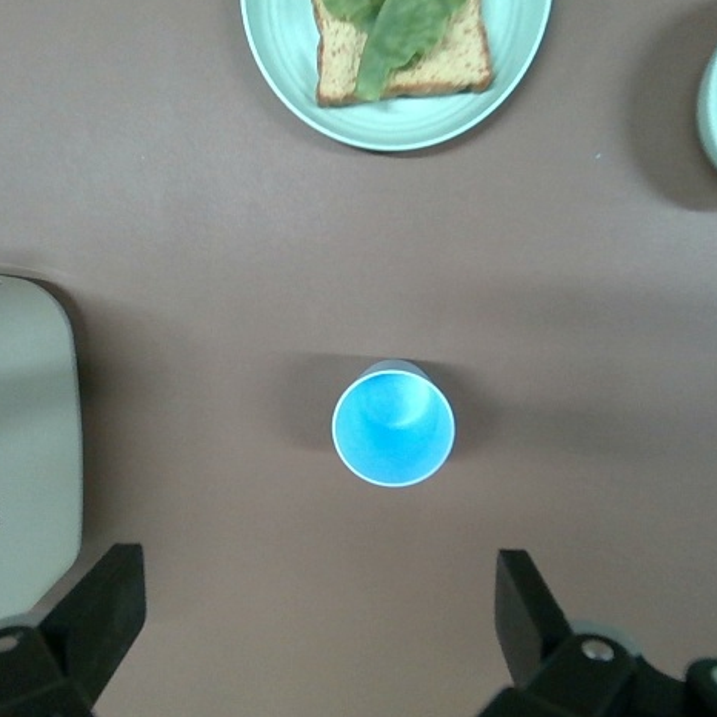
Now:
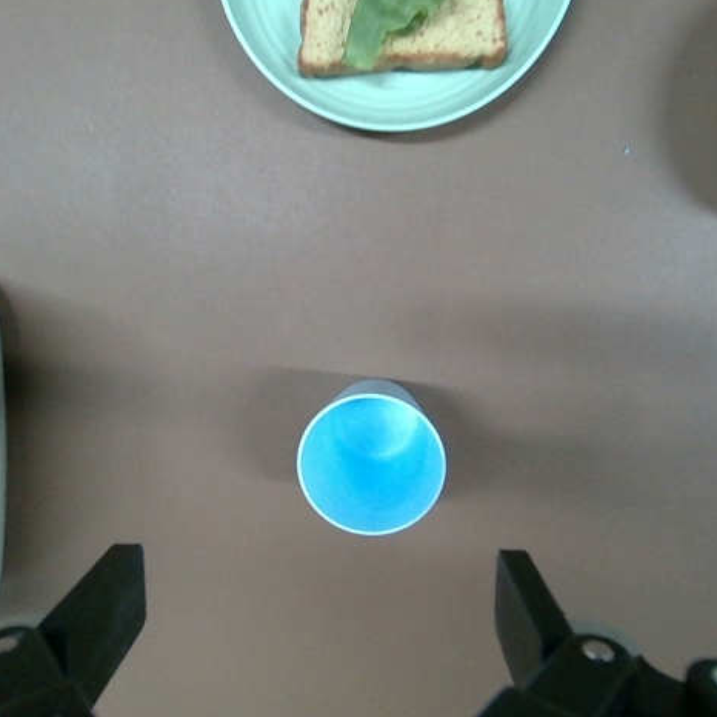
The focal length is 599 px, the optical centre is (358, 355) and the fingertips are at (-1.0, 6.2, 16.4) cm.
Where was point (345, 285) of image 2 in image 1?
[363, 281]
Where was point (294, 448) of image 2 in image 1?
[328, 421]
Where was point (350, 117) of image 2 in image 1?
[361, 140]
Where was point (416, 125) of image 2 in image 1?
[418, 144]
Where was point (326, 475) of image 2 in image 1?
[355, 442]
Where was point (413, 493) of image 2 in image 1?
[427, 453]
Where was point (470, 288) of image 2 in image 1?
[470, 278]
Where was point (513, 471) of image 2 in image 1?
[513, 432]
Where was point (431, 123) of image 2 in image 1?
[431, 142]
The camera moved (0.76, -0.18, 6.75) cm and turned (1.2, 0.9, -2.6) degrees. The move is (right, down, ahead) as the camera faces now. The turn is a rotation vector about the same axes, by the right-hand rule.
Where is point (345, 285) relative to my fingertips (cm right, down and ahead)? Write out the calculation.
Match in image 1: (363, 281)
Lens distortion: small
Corrected for the turn = (363, 281) rotated by (-1.2, -0.9, 2.6) degrees = (357, 294)
Disparity in x = 357 − 345 = 12 px
Pixels from centre = 357 − 358 = -1 px
Depth = (focal length × move right − pixels from centre × move ahead) ÷ disparity = (599 × 0.76 − (-1) × 6.75) ÷ 12 = (455.24 − (-6.75)) ÷ 12 = 461.99 ÷ 12 = 38.5 cm
Right of the camera = (x − centre x) × depth ÷ focal length = (345 − 358) × 38.5 ÷ 599 = -0.8 cm
Down from the camera = (y − centre y) × depth ÷ focal length = (285 − 355) × 38.5 ÷ 599 = -4.5 cm
From the fingertips = (right, down, depth) − fingertips = (-0.8, -4.5, 38.5) − (-1.0, 6.2, 16.4) = (0.2, -10.7, 22.1) cm
Between the fingers? no
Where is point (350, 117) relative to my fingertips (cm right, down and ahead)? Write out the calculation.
Match in image 1: (361, 140)
Lens distortion: small
Corrected for the turn = (361, 140) rotated by (-1.2, -0.9, 2.6) degrees = (361, 154)
Disparity in y = 154 − 117 = 37 px
Pixels from centre = 154 − 355 = -201 px
Depth = (focal length × move down − pixels from centre × move ahead) ÷ disparity = (599 × (-0.18) − (-201) × 6.75) ÷ 37 = (-107.82 − (-1356.75)) ÷ 37 = 1248.93 ÷ 37 = 33.8 cm
Right of the camera = (x − centre x) × depth ÷ focal length = (350 − 358) × 33.8 ÷ 599 = -0.5 cm
Down from the camera = (y − centre y) × depth ÷ focal length = (117 − 355) × 33.8 ÷ 599 = -13.4 cm
From the fingertips = (right, down, depth) − fingertips = (-0.5, -13.4, 33.8) − (-1.0, 6.2, 16.4) = (0.5, -19.6, 17.4) cm
Between the fingers? no
